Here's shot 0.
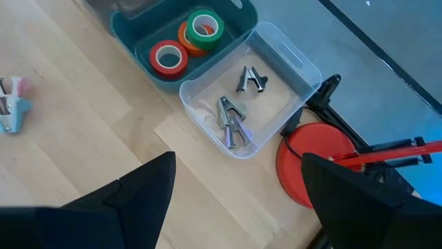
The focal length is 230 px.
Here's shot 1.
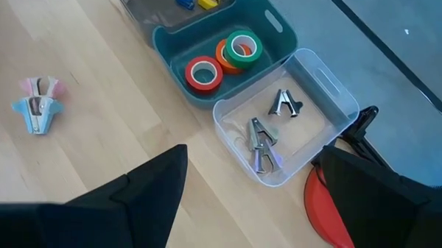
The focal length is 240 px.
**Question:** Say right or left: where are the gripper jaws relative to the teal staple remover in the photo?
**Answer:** Right.

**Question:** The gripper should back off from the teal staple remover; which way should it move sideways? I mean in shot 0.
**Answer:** Right.

